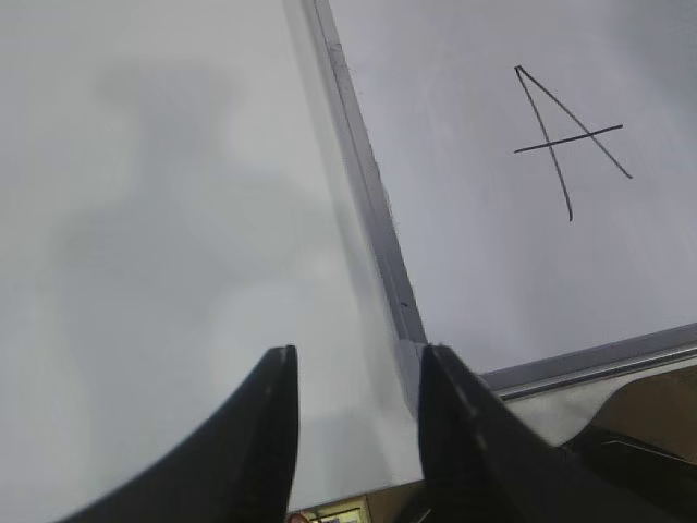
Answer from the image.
Query: Say how far the surface at (524, 173) is from the surface at (95, 286). [mm] Reply in plain English.
Result: It comes to 305 millimeters.
Query: Say how far the surface at (173, 26) is from the surface at (168, 426). [mm] Reply in plain English.
Result: It comes to 310 millimeters.
Query: Say how far the surface at (376, 17) is from the surface at (571, 129). [mm] Reply in plain English.
Result: It comes to 176 millimeters.
Query: Which is farther out, the surface at (395, 495) or the surface at (524, 173)? Reply in plain English.
Result: The surface at (524, 173), I'd say.
Query: Between the surface at (168, 426) and the surface at (376, 17), what's closest to the camera? Reply in plain English.
Result: Looks like the surface at (168, 426).
Query: Guess how far the surface at (571, 129) is from the lens. [mm] Reply in plain English.
Result: Somewhere near 392 millimeters.
Query: Which has the lower depth value, the surface at (173, 26) or the surface at (95, 286)? Reply in plain English.
Result: I'd say the surface at (95, 286).
